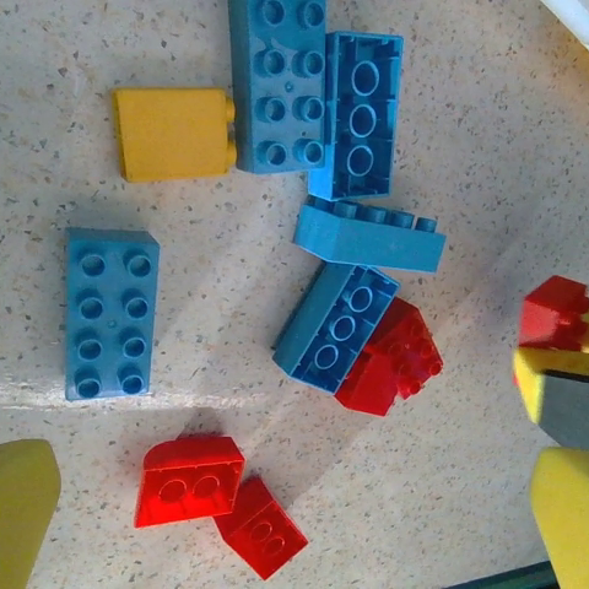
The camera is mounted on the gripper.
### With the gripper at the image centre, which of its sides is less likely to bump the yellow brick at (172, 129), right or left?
right

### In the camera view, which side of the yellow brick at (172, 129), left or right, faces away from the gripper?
left

